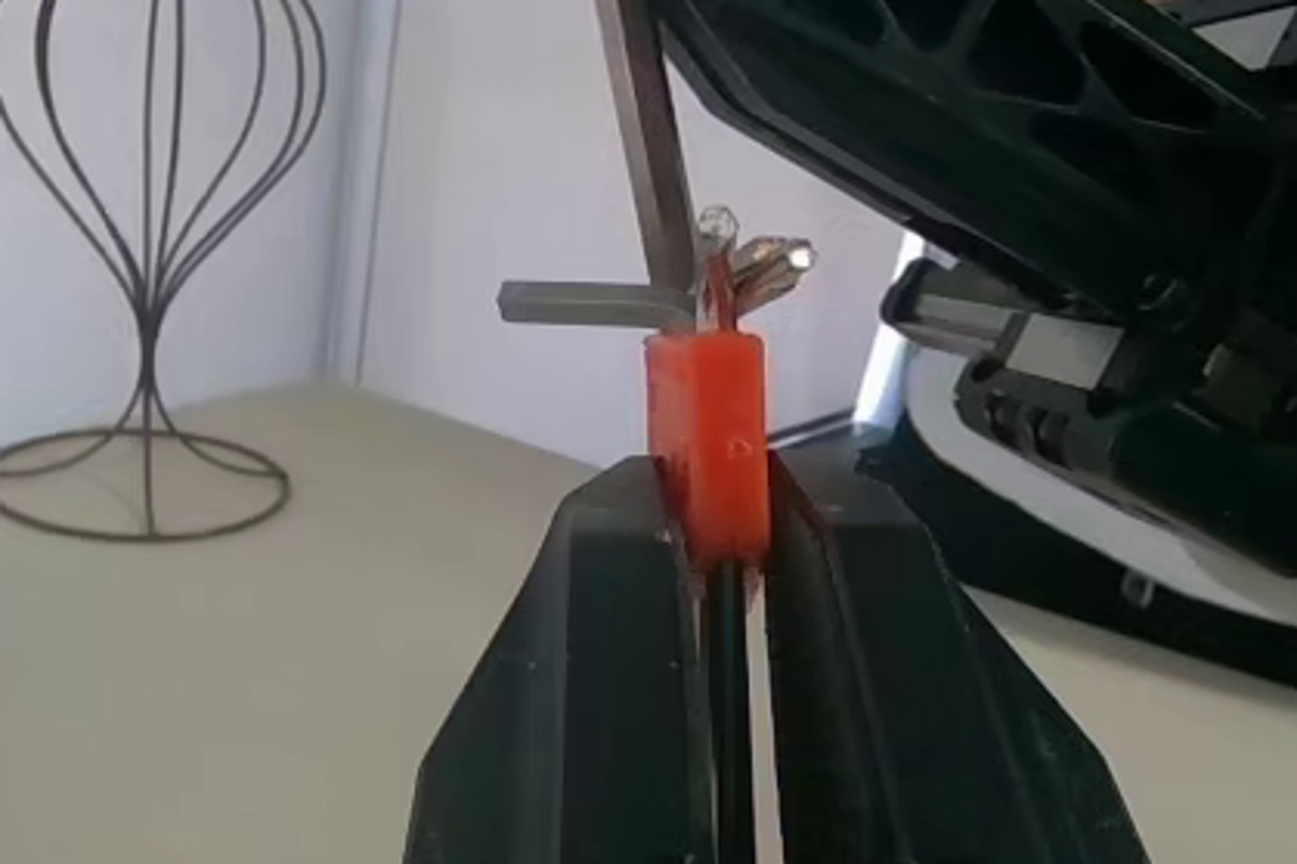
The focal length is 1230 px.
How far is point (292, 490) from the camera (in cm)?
66.3
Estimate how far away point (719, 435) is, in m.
0.091
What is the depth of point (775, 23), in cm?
9.5
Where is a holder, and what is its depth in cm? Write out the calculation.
Pixel: (701, 444)
Edges: (704, 329), (712, 561)
Apparent size = √((712 - 704)² + (561 - 329)²) = 232 px
True size ≈ 1.7 cm
Depth = focal length × true size / apparent size = 1230 × 1.7 / 232 = 9.0 cm
